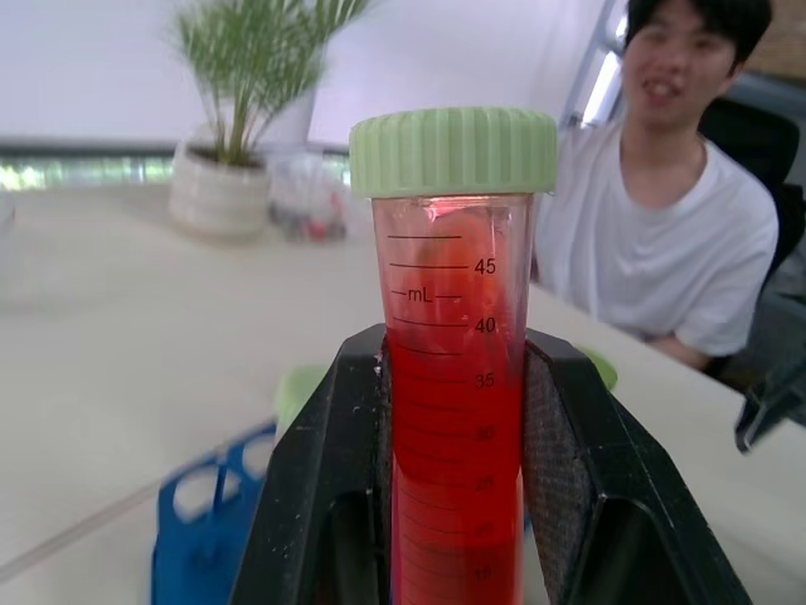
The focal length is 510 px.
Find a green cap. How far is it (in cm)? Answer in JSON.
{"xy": [460, 150], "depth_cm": 7.1}
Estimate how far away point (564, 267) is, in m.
0.921
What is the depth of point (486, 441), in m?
0.085
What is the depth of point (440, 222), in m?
0.077
